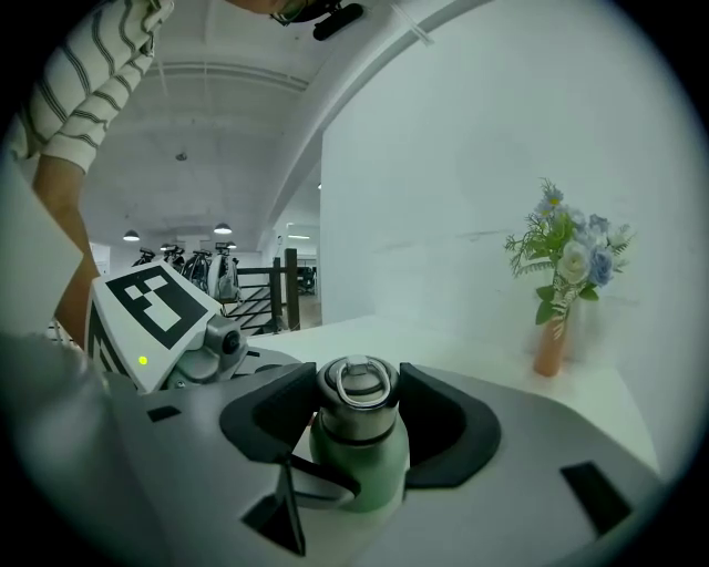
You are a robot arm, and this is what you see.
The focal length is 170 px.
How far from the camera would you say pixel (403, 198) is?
56.7 cm
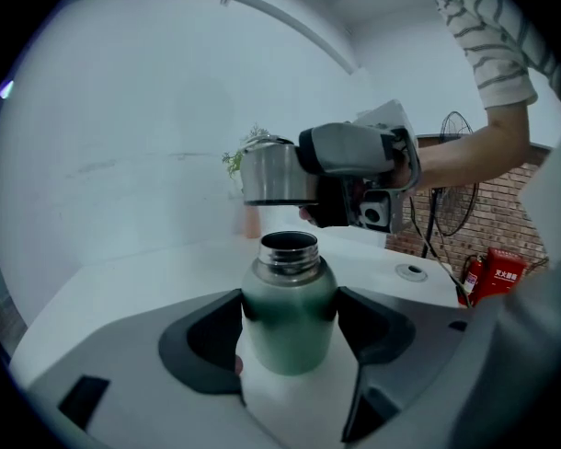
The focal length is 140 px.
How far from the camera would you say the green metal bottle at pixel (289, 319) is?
8.4 cm
